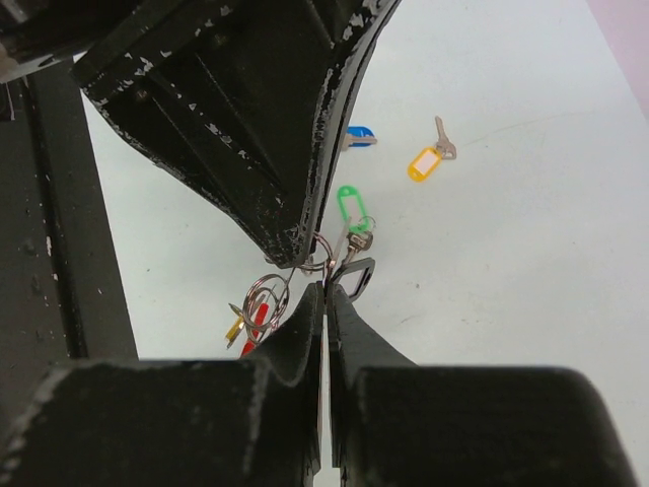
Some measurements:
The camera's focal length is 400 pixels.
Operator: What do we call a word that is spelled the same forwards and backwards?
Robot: A word that reads the same in both directions is called a palindrome.
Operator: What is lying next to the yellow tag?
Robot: A metal key is lying next to the yellow tag.
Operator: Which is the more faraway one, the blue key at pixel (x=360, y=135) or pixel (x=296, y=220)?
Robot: I'd go with the blue key at pixel (x=360, y=135).
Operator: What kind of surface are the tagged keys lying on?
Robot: A plain white surface
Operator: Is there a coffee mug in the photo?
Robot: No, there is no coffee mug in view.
